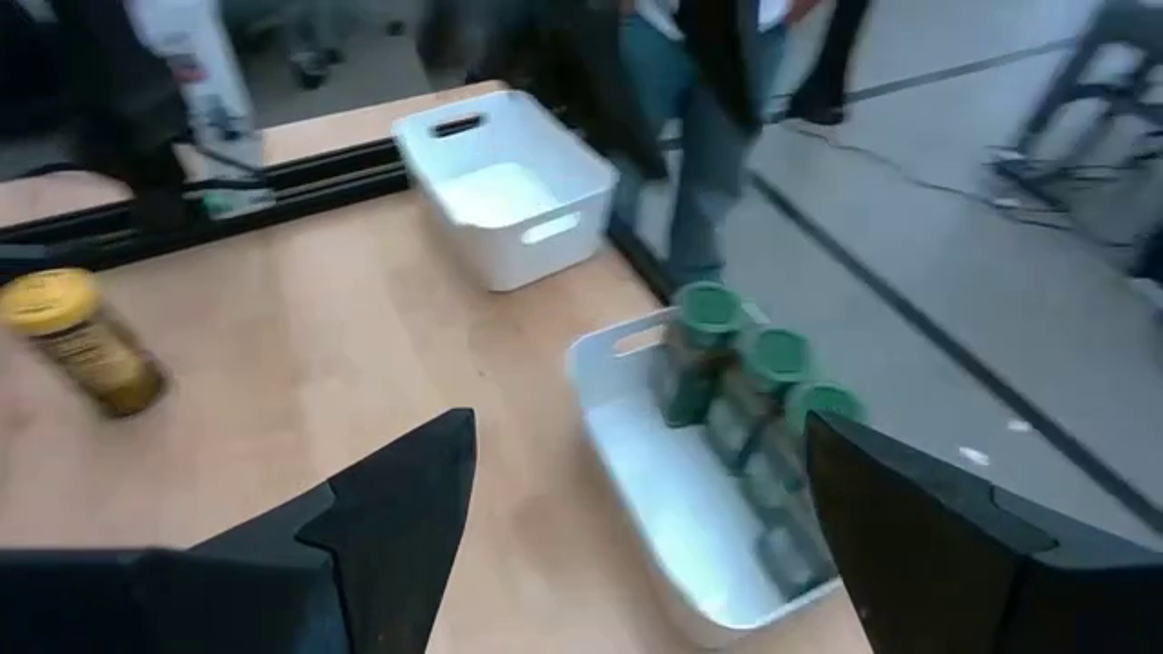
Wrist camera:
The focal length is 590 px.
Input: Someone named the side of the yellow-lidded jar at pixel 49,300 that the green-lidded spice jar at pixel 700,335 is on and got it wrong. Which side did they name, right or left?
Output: left
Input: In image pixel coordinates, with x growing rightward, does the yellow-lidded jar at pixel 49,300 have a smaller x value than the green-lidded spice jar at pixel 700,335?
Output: yes
